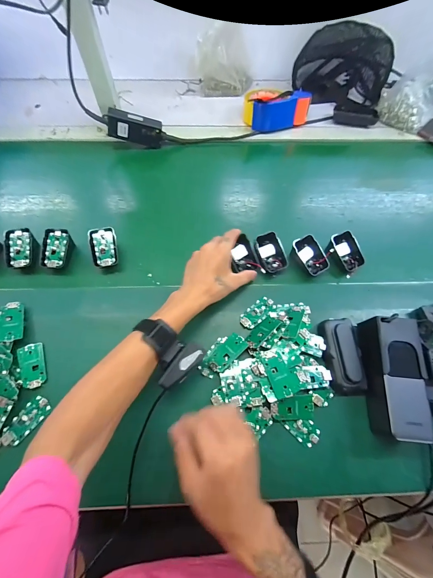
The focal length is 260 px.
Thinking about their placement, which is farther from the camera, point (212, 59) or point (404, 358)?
point (212, 59)

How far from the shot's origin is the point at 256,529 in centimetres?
25.9

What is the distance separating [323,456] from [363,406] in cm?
9.2

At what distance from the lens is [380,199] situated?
56.0 centimetres

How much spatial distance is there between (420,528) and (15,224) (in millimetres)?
1051

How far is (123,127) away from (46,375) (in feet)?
1.691

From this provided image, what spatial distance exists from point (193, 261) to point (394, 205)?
0.465 meters

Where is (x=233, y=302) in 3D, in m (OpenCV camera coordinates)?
(0.028, 0.022, 0.439)

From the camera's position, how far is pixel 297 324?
0.390 metres

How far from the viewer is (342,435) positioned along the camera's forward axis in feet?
1.159

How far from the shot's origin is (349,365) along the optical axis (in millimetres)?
365

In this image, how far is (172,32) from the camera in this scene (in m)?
0.882

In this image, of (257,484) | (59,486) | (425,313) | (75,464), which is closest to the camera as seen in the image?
(59,486)

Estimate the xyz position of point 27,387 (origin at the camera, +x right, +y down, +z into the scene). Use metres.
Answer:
(-0.263, 0.137, 0.357)

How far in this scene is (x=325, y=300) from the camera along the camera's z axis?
0.457 m

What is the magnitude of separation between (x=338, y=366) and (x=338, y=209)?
34.0cm

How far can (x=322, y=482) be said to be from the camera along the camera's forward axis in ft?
1.106

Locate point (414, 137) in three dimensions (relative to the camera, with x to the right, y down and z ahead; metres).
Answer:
(0.507, -0.387, 0.657)

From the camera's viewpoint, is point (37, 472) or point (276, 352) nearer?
point (37, 472)

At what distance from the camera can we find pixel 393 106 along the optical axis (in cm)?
65.0

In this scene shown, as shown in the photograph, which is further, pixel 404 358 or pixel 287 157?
pixel 287 157

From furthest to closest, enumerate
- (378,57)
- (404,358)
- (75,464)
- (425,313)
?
(378,57) → (425,313) → (404,358) → (75,464)

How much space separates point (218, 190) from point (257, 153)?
0.460ft
